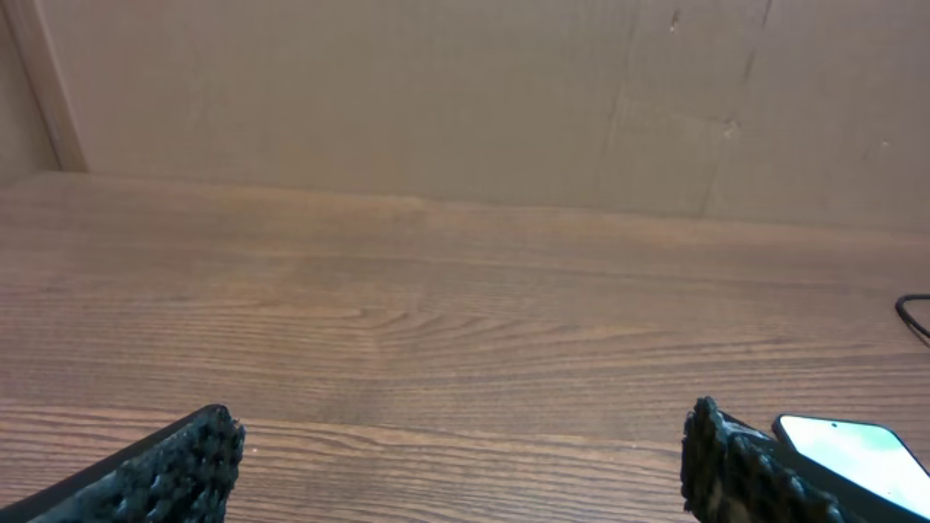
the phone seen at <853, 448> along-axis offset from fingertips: 5.7 inches
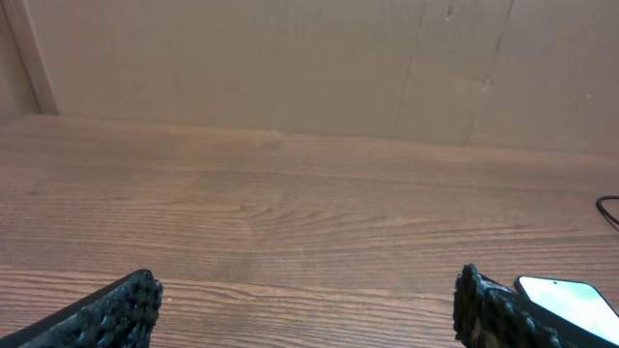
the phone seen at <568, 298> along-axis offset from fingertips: 5.7 inches
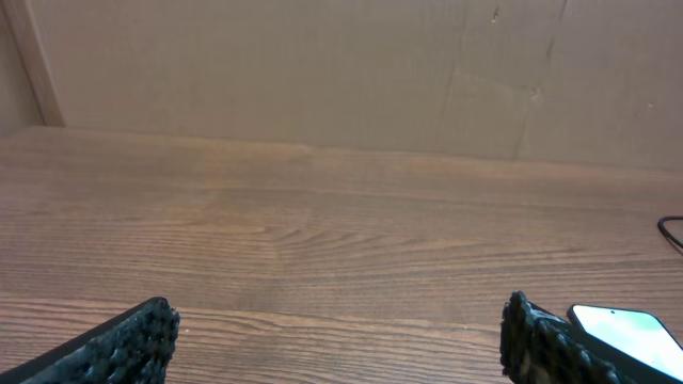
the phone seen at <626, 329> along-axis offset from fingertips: 5.7 inches
